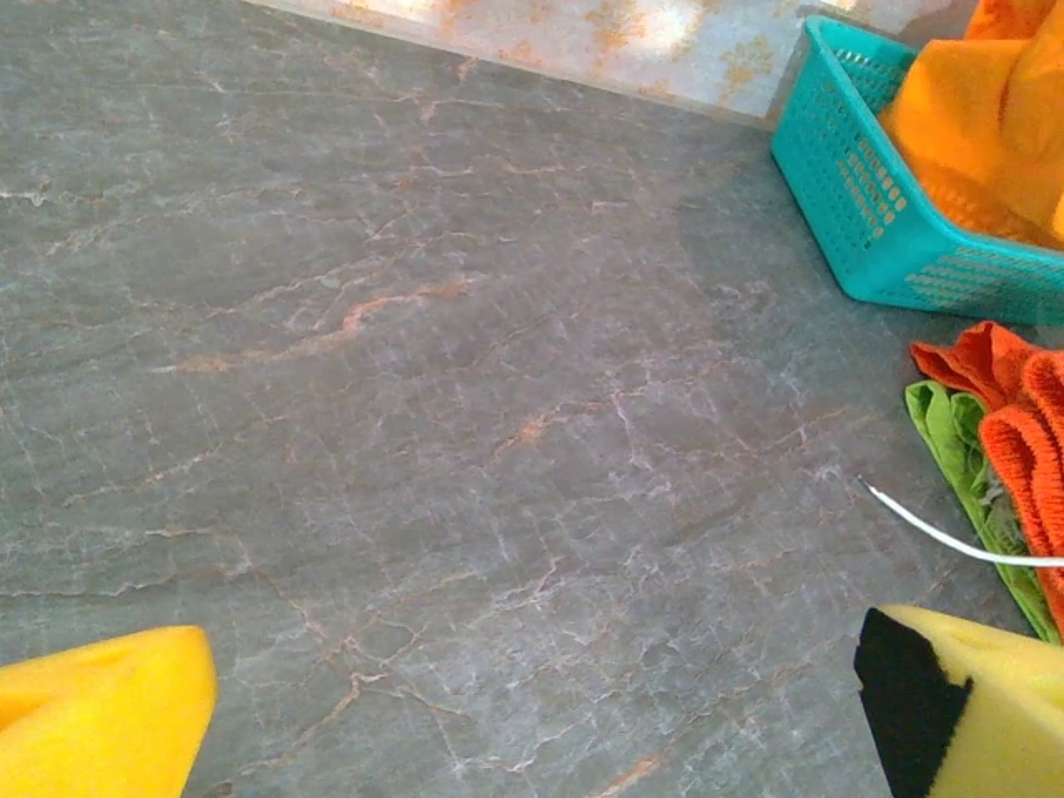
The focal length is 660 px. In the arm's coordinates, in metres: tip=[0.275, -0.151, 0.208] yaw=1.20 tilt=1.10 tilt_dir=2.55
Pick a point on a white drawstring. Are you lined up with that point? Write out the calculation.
White drawstring: at (895, 507)
Going straight down, the gripper lands at: (336, 765)
Error right in the image ≈ 0.331 m
Error up in the image ≈ 0.158 m
Image right, in the arm's axes = (cos(yaw), sin(yaw)) = (cos(1.20), sin(1.20)) = (0.362, 0.932)
Image up, in the arm's axes = (-sin(yaw), cos(yaw)) = (-0.932, 0.362)
Move = error right × image right + error up × image up = 0.331 × (0.362, 0.932) + 0.158 × (-0.932, 0.362) = (-0.027, 0.366) m
New position = tip + move = (0.275, -0.151) + (-0.027, 0.366) = (0.248, 0.215) m
Distance to move = √((-0.027)² + 0.366²) = 0.367 m
Lined up (within 0.02 m)? 0.367 ≥ 0.02, so no
